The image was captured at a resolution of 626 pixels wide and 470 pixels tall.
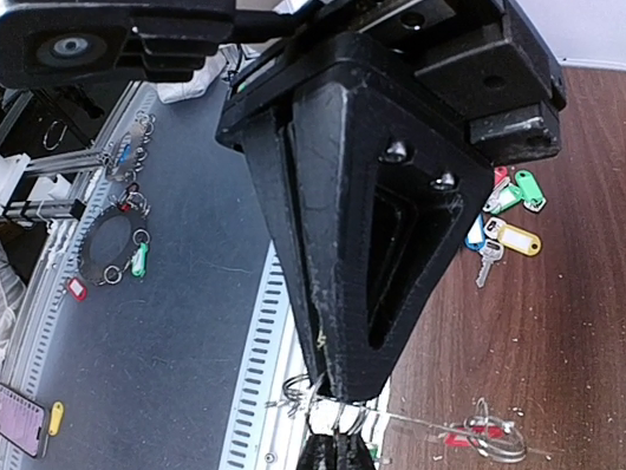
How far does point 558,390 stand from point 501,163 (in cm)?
29.8

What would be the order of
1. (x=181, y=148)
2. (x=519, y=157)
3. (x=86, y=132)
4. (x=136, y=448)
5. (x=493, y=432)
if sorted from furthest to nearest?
(x=86, y=132) > (x=181, y=148) > (x=136, y=448) > (x=493, y=432) > (x=519, y=157)

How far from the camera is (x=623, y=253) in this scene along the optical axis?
1.096 ft

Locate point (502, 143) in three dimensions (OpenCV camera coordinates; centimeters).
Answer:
(5.3, -2.6, 10.2)

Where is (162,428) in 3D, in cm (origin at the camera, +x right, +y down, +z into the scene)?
(-16.9, 21.3, 38.9)

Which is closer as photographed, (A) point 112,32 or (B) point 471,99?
(A) point 112,32

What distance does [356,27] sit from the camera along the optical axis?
0.285ft

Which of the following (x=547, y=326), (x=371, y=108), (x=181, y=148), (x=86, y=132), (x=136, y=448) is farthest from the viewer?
(x=86, y=132)

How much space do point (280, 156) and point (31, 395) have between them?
0.608m

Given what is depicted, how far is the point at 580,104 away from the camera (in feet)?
1.427

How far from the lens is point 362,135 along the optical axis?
0.273 feet

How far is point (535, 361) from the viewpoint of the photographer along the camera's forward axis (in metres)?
0.320

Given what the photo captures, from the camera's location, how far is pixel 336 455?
3.18 inches

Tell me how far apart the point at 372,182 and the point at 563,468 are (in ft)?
1.143

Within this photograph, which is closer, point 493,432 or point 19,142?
point 493,432

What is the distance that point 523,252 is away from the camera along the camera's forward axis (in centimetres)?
37.0

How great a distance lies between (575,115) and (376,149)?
0.495 m

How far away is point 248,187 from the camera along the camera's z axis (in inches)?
20.34

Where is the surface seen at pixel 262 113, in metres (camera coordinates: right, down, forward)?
(-0.014, -0.033, 0.106)

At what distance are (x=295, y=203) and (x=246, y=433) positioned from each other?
342mm

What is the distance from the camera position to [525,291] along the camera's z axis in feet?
1.162

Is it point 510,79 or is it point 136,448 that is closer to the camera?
point 510,79

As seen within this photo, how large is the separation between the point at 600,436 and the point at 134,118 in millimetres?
841
